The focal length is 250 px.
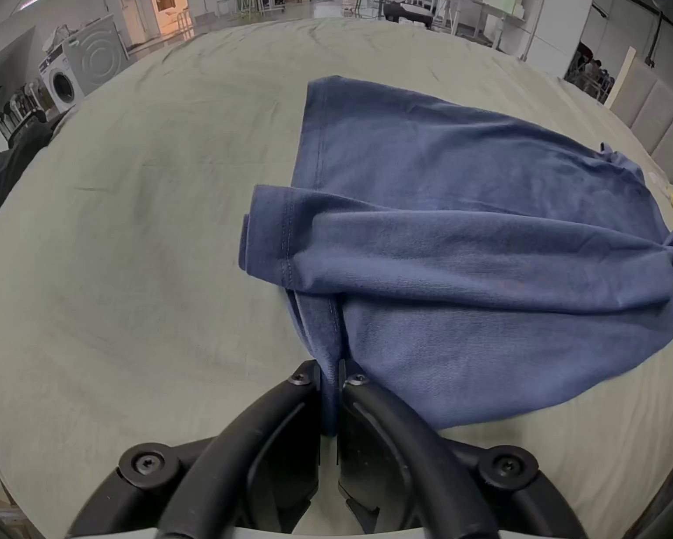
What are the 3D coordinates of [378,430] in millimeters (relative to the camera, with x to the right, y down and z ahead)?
(13, 49, 66)

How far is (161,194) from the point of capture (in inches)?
6.90

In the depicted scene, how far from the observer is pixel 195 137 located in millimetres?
210

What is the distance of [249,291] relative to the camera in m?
0.142

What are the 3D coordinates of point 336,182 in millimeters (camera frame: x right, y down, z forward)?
(0, -61, 168)

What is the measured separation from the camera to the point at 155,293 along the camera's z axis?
5.41 inches

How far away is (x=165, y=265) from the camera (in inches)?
5.77

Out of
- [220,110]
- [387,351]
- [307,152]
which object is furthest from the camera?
[220,110]

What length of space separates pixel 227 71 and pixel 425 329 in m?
0.459

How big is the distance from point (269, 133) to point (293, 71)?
0.577 ft

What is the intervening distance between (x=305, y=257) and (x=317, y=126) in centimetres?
12.5

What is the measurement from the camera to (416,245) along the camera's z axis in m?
0.140

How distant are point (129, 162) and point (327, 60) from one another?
0.331 meters

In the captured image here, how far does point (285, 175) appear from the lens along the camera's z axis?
0.601ft

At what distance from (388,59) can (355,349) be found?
0.455 metres

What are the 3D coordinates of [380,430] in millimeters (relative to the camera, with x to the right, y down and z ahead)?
(13, 49, 65)

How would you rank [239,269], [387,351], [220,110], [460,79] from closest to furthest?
1. [387,351]
2. [239,269]
3. [220,110]
4. [460,79]

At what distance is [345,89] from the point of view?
0.189 m

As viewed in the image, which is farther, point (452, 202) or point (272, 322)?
point (452, 202)

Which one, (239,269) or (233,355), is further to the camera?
(239,269)

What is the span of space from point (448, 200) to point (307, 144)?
11.8 centimetres

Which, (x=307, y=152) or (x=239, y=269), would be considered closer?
(x=239, y=269)

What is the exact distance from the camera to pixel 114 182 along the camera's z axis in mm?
185
